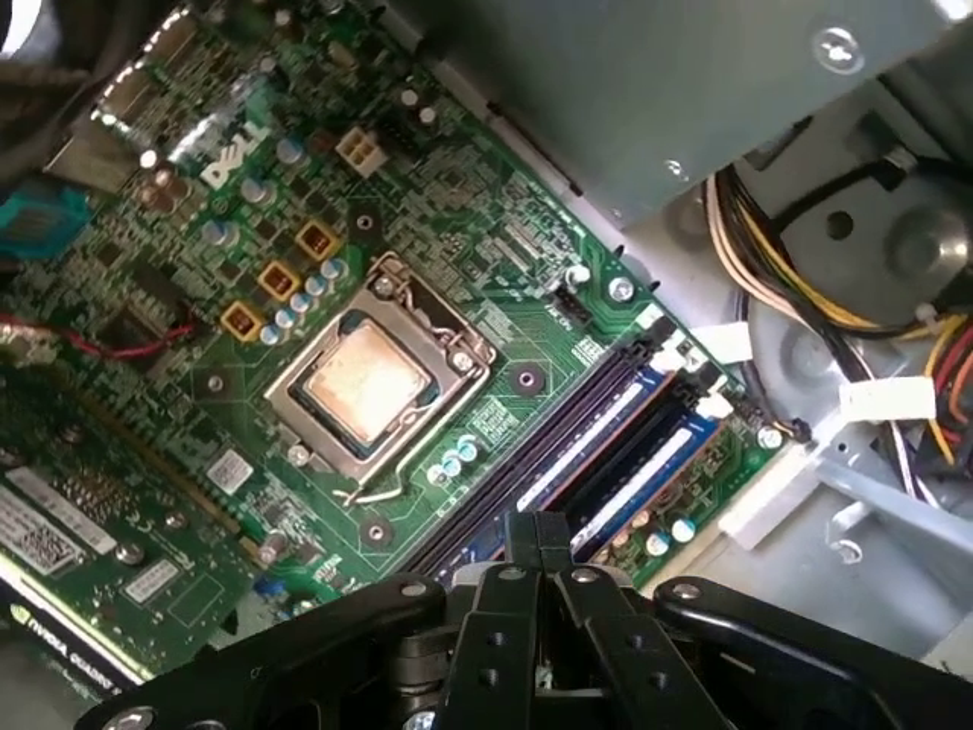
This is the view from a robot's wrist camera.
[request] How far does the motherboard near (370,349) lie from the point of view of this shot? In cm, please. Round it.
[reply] 20 cm
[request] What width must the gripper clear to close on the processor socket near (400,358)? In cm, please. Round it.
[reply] 7 cm
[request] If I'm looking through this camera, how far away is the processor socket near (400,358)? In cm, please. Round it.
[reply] 20 cm
